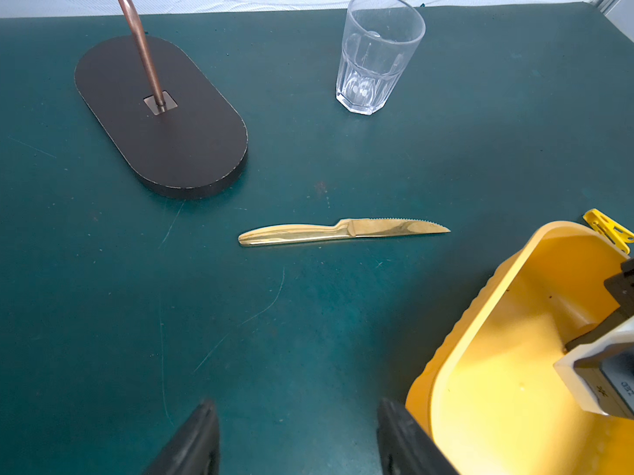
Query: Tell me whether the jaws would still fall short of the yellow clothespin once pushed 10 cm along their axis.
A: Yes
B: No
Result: A
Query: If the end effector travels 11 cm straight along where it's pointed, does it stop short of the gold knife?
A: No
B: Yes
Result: B
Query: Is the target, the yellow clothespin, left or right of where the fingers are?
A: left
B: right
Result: B
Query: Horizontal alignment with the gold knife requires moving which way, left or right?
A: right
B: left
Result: A
